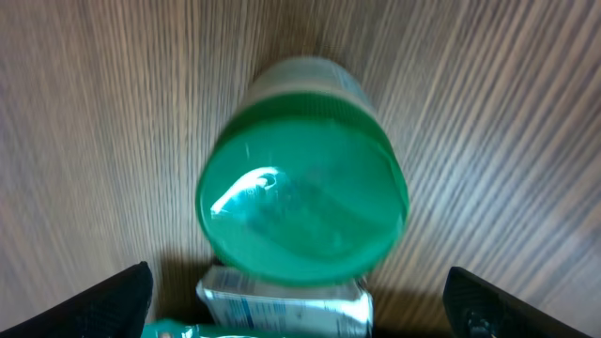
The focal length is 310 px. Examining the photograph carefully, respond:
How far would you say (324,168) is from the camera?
0.281 ft

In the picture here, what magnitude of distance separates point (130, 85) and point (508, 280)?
289 mm

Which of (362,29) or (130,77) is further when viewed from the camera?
(130,77)

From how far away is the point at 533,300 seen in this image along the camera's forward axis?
0.778 ft

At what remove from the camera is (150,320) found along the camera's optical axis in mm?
275

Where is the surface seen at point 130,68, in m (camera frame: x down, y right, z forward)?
(-0.054, -0.090, 0.163)

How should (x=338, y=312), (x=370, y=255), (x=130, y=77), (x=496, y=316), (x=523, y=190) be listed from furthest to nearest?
1. (x=338, y=312)
2. (x=523, y=190)
3. (x=130, y=77)
4. (x=370, y=255)
5. (x=496, y=316)

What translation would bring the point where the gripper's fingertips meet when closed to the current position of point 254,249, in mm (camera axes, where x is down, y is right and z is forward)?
(-8, -14, 6)

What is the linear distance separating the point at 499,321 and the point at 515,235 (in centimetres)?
16.9

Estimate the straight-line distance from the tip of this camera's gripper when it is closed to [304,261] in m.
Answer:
0.008

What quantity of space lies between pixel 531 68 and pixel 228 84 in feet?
0.509

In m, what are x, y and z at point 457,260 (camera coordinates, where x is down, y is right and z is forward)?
(0.067, 0.116, 0.219)

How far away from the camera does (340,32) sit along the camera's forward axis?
0.147 meters

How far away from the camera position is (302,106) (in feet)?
0.298

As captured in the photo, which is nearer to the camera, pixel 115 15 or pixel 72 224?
pixel 115 15

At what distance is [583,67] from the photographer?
5.89 inches

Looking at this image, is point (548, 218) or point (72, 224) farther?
point (72, 224)

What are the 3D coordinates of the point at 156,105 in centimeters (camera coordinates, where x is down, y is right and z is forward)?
(-3.5, -8.0, 17.3)

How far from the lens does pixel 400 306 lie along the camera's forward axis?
9.77 inches

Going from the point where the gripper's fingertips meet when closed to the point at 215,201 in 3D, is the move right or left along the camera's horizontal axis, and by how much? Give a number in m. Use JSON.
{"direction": "left", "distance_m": 0.025}

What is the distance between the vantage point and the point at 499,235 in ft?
0.674

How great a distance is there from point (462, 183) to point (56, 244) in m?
0.295

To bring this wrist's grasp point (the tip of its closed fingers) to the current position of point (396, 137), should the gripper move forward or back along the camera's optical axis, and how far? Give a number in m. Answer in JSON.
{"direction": "forward", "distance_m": 0.078}

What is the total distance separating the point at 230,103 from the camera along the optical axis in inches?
6.69

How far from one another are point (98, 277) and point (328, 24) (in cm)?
26.2

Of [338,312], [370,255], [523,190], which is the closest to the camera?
[370,255]

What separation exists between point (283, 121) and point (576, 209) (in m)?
0.214
